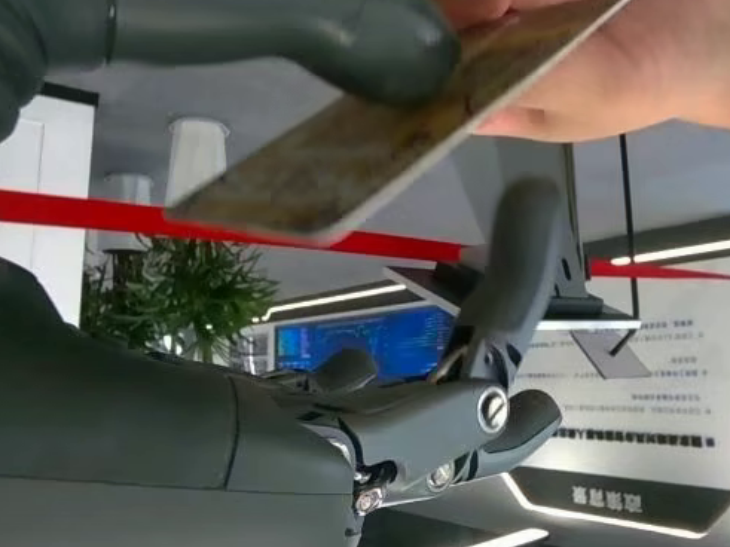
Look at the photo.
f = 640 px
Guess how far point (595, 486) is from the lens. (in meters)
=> 5.62
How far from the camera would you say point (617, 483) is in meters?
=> 5.46
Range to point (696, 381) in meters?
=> 5.01
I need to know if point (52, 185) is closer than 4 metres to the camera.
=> Yes.
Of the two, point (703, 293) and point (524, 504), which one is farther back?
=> point (524, 504)
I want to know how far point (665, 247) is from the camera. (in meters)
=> 5.41
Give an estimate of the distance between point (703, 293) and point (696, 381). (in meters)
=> 0.72
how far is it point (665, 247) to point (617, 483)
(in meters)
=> 2.11
